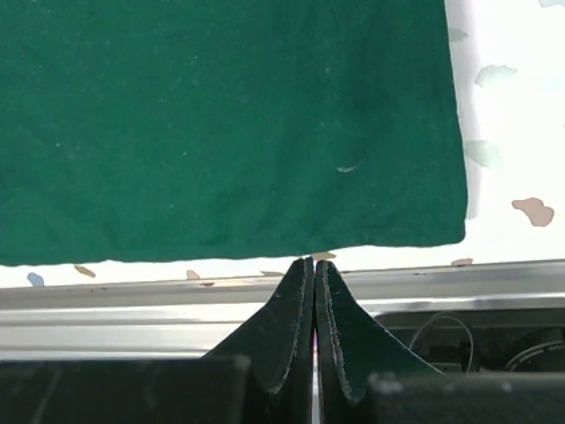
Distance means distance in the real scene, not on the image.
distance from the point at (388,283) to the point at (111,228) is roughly 142 mm
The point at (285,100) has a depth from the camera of 197 mm.
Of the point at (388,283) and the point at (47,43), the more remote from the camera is the point at (388,283).
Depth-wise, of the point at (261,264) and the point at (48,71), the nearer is the point at (48,71).
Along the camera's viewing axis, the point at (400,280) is 256 mm out.
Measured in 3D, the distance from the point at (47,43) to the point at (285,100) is 97 mm.
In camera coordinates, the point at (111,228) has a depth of 269 mm.
